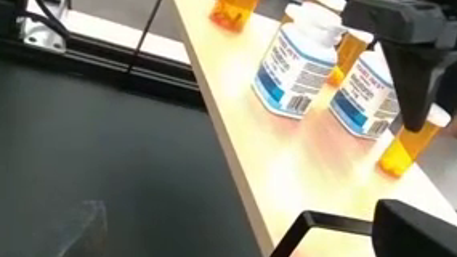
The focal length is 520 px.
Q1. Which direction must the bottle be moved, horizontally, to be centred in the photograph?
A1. left

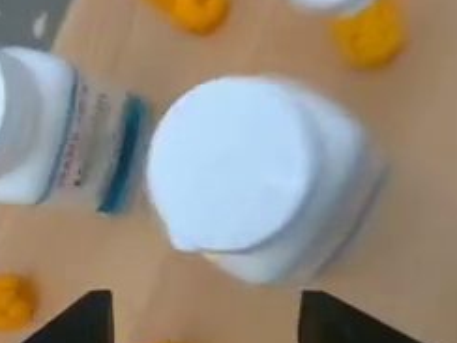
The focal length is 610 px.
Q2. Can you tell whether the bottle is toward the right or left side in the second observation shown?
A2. left

